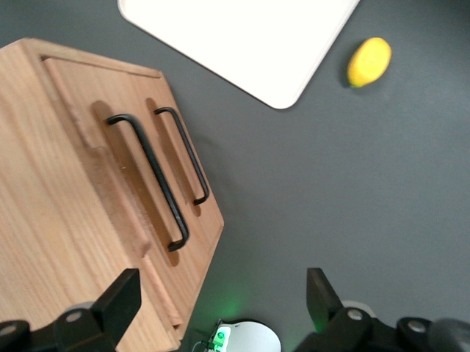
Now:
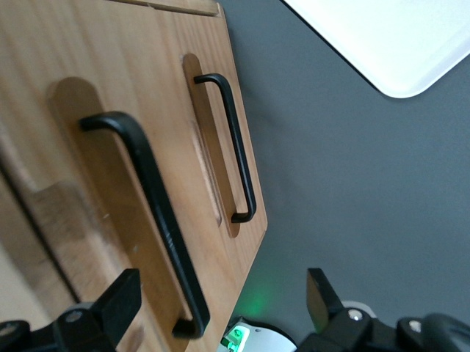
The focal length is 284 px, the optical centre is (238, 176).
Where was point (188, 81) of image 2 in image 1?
[151, 112]
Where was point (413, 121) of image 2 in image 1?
[296, 122]
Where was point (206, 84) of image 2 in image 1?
[162, 114]
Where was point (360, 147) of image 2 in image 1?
[271, 145]
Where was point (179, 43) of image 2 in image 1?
[143, 92]
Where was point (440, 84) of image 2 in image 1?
[303, 97]
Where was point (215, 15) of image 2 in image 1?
[160, 77]
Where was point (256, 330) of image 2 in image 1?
[236, 326]
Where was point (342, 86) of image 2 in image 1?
[249, 108]
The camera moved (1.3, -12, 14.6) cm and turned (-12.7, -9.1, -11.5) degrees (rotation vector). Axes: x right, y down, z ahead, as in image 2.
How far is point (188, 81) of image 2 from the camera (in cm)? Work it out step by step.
Match in image 1: (151, 112)
Lens distortion: small
With the camera's turn undone = (151, 112) rotated by (12.7, 9.1, 11.5) degrees = (215, 32)
Disparity in y = 32 - 81 = -49 px
Pixels from centre = 32 - 176 = -144 px
Depth = (focal length · move down - pixels from centre · move ahead) / disparity = (284 · (-12) - (-144) · 14.6) / (-49) = (-3408 - (-2102.4)) / (-49) = -1305.6 / (-49) = 26.6 cm
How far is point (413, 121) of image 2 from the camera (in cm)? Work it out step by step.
Match in image 1: (296, 122)
Lens distortion: small
With the camera's turn undone = (296, 122) rotated by (12.7, 9.1, 11.5) degrees = (368, 68)
Disparity in y = 68 - 121 = -53 px
Pixels from centre = 68 - 176 = -108 px
Depth = (focal length · move down - pixels from centre · move ahead) / disparity = (284 · (-12) - (-108) · 14.6) / (-53) = (-3408 - (-1576.8)) / (-53) = -1831.2 / (-53) = 34.6 cm
